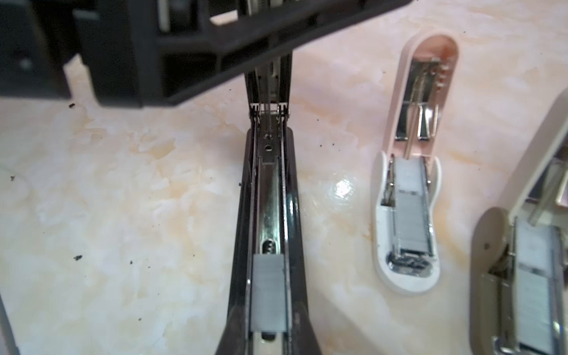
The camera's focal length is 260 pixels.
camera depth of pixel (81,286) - 13.4 centimeters
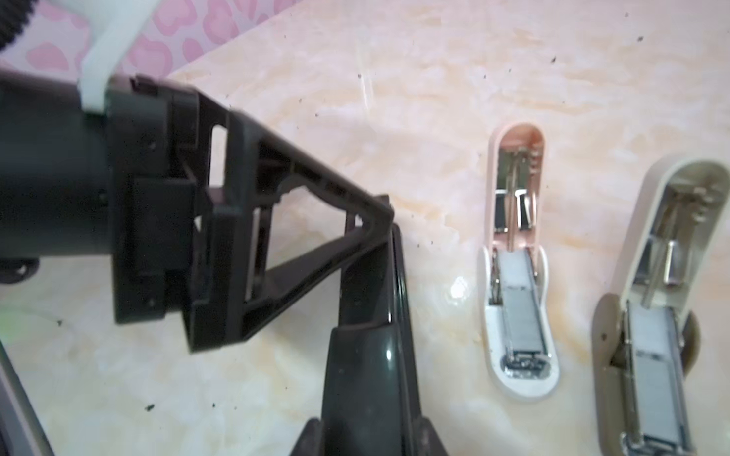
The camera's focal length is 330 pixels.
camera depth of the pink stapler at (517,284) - 15.1 centimeters
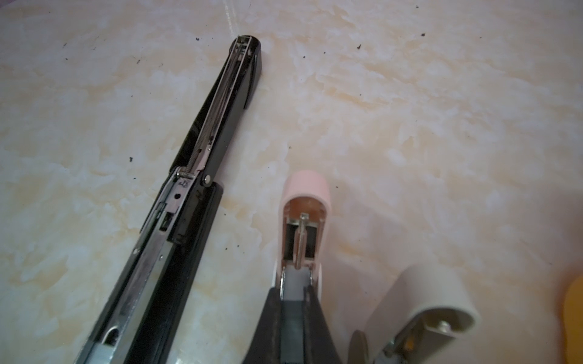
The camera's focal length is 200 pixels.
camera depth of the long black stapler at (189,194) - 12.9 centimeters
